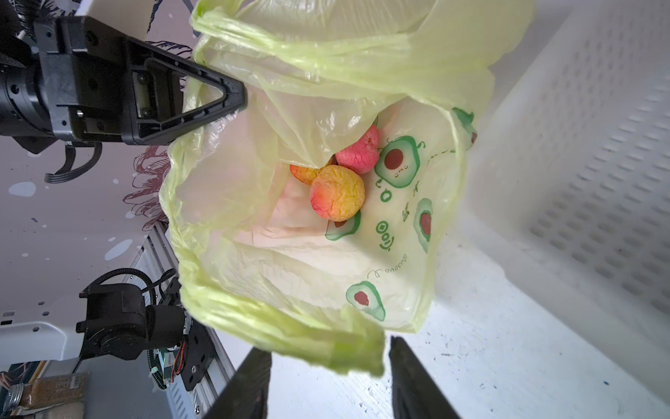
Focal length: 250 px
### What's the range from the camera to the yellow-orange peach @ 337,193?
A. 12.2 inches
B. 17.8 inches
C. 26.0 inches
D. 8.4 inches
A.

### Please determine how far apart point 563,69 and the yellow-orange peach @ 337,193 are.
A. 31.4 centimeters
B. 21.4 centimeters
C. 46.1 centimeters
B.

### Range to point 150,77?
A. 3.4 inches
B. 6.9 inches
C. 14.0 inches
B.

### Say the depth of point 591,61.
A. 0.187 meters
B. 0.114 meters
A.

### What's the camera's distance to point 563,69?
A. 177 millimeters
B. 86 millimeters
A.

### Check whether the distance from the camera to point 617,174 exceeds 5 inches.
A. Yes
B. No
A.

